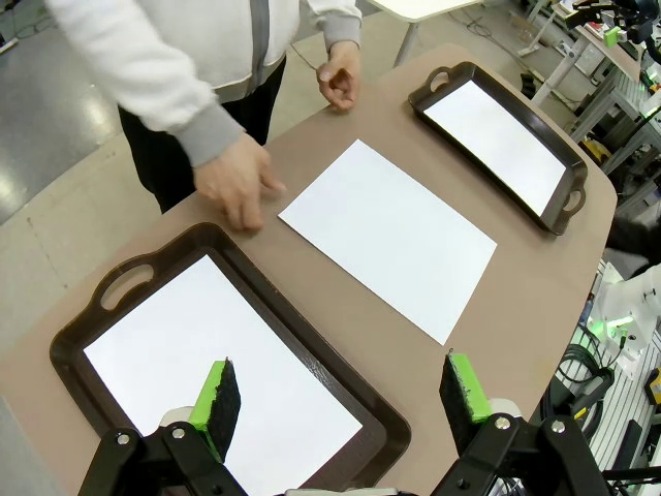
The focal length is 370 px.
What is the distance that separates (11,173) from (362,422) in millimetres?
2002

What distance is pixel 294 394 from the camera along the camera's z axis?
429 millimetres

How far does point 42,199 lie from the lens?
136.3 centimetres

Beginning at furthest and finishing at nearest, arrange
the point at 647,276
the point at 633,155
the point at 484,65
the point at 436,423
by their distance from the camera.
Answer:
the point at 633,155, the point at 484,65, the point at 647,276, the point at 436,423

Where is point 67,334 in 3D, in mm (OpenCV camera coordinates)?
(-329, 102, 380)

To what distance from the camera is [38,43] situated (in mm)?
1755

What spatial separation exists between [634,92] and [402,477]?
235.6 cm

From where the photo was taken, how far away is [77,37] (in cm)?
32.5

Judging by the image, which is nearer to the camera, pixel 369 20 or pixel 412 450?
pixel 412 450

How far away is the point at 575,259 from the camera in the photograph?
61.9cm

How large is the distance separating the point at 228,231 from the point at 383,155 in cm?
29.0

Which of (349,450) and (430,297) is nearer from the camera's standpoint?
(349,450)

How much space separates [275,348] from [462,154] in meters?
0.487

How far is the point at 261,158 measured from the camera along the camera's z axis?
1.538ft

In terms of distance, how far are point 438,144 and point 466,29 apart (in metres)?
2.697

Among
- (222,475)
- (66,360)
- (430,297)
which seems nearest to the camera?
(222,475)

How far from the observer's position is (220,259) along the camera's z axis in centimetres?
47.9

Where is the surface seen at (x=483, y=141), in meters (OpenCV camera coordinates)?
(0.307, -0.223, 0.680)

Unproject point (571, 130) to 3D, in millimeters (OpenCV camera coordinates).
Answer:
(1581, -800, 1997)

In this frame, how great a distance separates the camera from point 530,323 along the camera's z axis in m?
0.540

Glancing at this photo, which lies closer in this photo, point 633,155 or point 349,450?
point 349,450

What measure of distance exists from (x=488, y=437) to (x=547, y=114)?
276.3 centimetres

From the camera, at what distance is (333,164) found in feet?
1.920
